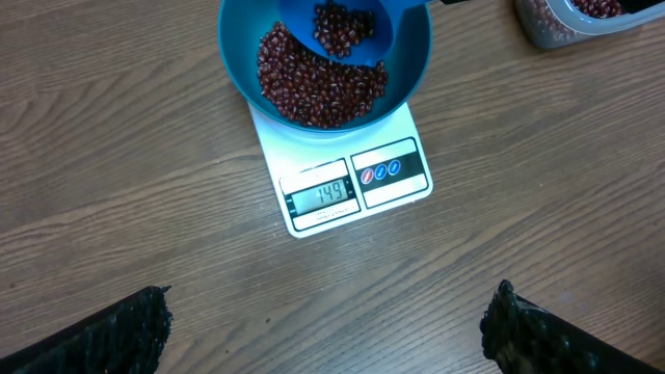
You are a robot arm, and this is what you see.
Comparing the white scale at (311, 151) with the spot at pixel (568, 341), the object at greater depth is the white scale at (311, 151).
The spot at pixel (189, 219) sits 13.4 inches from the camera.
Measured from the camera, the spot at pixel (167, 186) is 13.5 inches away.
Relative to the camera, the spot at pixel (247, 209) sits at a depth of 13.6 inches.
The actual distance between the white scale at (311, 151) and the spot at pixel (189, 219) is close to 5.6 inches.
The distance separating the spot at pixel (247, 209) and the spot at pixel (443, 168) is roughly 8.3 inches.
